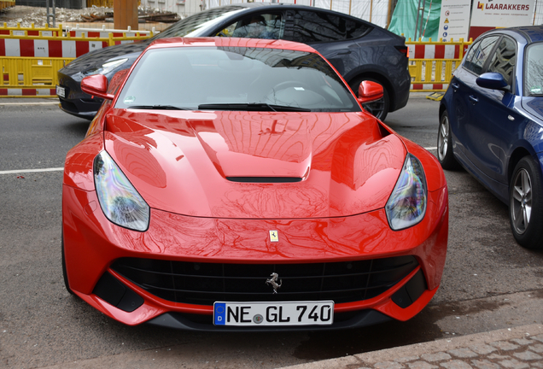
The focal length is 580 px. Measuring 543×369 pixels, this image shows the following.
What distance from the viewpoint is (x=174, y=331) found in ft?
9.54

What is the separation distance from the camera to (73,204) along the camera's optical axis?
2719 mm

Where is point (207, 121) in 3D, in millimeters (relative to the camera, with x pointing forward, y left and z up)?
(3426, 378, 368)

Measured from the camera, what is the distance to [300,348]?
9.19 feet

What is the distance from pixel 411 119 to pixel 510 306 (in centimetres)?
643

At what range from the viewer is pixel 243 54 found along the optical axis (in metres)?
4.16

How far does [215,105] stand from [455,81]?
10.5ft

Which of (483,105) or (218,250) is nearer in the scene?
(218,250)

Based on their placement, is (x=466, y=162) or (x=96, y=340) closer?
(x=96, y=340)

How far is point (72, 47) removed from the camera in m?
11.2

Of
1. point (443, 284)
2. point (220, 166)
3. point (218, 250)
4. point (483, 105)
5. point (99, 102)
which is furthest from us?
point (99, 102)

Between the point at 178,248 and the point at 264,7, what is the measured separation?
19.5ft

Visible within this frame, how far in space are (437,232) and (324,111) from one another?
4.29 feet

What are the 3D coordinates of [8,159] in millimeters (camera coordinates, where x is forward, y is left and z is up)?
(6043, 2716, 261)

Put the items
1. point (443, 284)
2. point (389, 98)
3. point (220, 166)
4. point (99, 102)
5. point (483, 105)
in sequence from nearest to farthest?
1. point (220, 166)
2. point (443, 284)
3. point (483, 105)
4. point (99, 102)
5. point (389, 98)

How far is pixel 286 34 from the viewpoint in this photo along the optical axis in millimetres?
7980

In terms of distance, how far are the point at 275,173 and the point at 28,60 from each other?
30.8 feet

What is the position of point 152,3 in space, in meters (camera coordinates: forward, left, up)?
(26.98, 5.50, 8.34)

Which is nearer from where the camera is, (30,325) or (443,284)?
(30,325)

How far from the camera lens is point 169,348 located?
2746 mm

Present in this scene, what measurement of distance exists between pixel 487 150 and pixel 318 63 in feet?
5.42

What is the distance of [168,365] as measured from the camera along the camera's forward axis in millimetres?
2615

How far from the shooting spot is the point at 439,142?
6.43m
